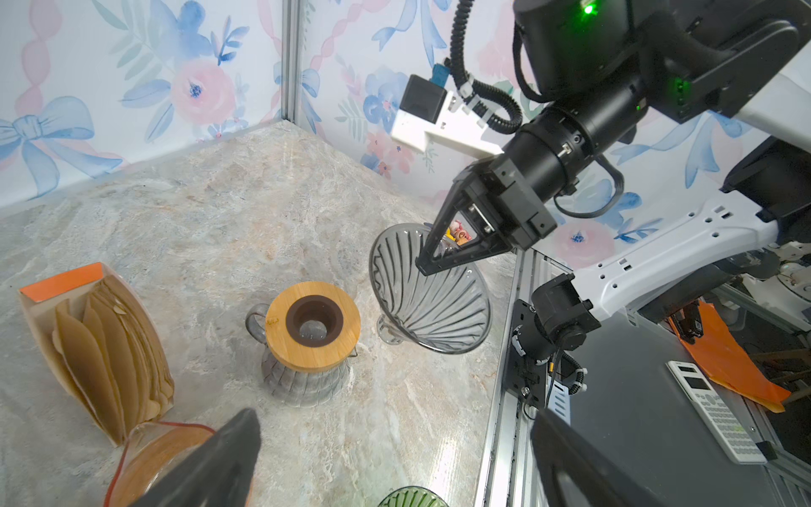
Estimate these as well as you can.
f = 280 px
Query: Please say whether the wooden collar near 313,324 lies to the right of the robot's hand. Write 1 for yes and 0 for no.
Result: 0
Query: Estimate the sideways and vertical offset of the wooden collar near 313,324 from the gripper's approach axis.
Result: It's 96 mm left and 123 mm down in the gripper's frame.
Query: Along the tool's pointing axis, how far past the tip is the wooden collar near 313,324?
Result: About 203 mm, forward only.
